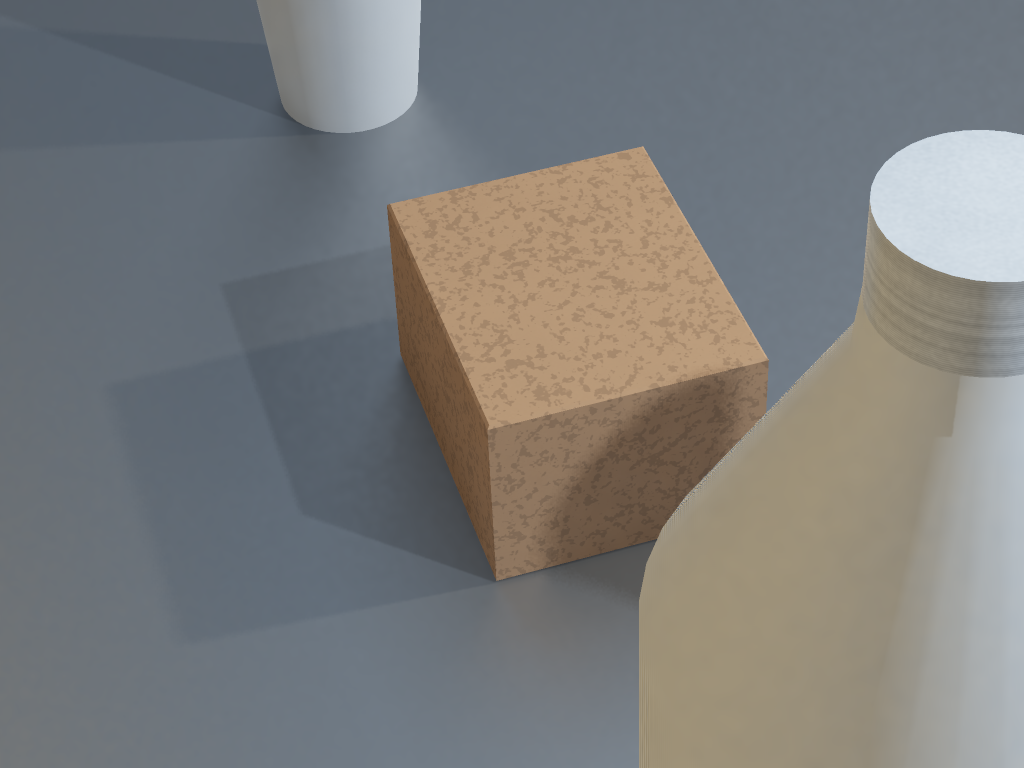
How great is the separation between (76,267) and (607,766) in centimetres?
26.3

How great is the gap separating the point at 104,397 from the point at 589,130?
19.6 centimetres

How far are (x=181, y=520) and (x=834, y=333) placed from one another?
0.681ft

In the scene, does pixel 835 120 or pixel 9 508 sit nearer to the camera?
pixel 9 508

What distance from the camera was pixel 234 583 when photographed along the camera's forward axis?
0.680 m

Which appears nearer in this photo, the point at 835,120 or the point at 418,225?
the point at 418,225

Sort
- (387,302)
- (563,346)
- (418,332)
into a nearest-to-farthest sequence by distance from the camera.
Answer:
1. (563,346)
2. (418,332)
3. (387,302)

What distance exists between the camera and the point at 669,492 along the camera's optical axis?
67.4 centimetres

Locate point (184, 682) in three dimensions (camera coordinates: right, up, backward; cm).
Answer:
(-8.8, -8.1, -65.5)

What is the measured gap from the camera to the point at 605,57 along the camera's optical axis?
85.4 centimetres

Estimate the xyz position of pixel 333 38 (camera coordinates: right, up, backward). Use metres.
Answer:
(-0.059, 0.113, -0.796)

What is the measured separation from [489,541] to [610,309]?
0.238 feet

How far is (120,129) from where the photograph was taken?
834mm

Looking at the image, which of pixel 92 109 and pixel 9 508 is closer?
pixel 9 508

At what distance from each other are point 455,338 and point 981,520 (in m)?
0.357

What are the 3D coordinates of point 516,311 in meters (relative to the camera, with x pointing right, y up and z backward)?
(0.001, 0.020, -0.667)

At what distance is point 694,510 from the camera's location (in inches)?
14.02

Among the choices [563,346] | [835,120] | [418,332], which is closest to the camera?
[563,346]

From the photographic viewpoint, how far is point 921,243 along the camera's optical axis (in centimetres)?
29.9

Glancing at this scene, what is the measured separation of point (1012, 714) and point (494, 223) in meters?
0.392

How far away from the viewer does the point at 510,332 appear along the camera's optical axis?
661 mm

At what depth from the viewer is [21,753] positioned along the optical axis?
63.9 centimetres

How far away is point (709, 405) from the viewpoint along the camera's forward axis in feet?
2.151
